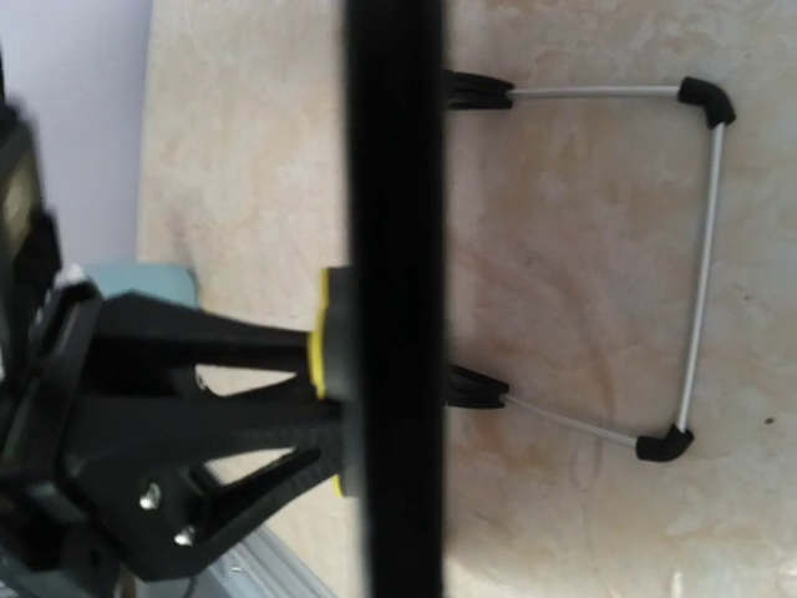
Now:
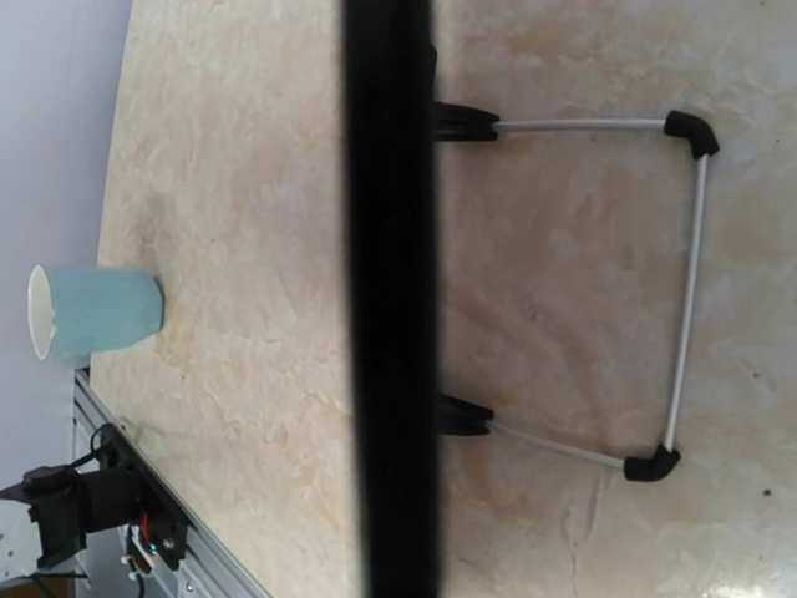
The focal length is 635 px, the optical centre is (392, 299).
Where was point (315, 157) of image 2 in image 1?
[322, 134]
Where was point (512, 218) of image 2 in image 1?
[502, 168]
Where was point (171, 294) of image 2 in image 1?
[203, 283]
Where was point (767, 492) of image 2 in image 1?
[769, 420]
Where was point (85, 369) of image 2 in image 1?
hidden
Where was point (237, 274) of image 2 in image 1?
[260, 256]
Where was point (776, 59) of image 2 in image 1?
out of view
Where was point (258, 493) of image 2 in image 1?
hidden
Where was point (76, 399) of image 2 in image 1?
hidden
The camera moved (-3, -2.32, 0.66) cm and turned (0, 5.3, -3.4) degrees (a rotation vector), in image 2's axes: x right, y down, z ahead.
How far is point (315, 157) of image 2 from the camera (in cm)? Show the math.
In image 1: (322, 134)
Lens distortion: small
Without the rotation = (322, 134) rotated by (0, -5.3, 3.4) degrees = (272, 126)
Shift in x = 272 - 315 = -43 px
Pixels from centre = 272 - 392 = -120 px
Depth = (focal length · move right - pixels from centre · move ahead) / shift = (635 · (-3) - (-120) · 0.66) / (-43) = (-1905 - (-79.2)) / (-43) = -1825.8 / (-43) = 42.5 cm
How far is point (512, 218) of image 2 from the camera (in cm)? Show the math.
In image 1: (502, 168)
Lens distortion: small
Without the rotation = (502, 168) rotated by (0, -5.3, 3.4) degrees = (450, 175)
Shift in x = 450 - 512 = -62 px
Pixels from centre = 450 - 392 = 58 px
Depth = (focal length · move right - pixels from centre · move ahead) / shift = (635 · (-3) - 58 · 0.66) / (-62) = (-1905 - 38.28) / (-62) = -1943.28 / (-62) = 31.3 cm
